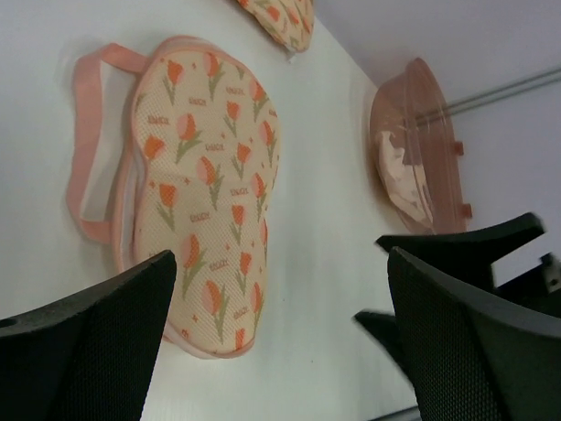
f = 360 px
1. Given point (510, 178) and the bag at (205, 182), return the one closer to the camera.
bag at (205, 182)
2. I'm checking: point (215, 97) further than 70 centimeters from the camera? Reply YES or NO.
NO
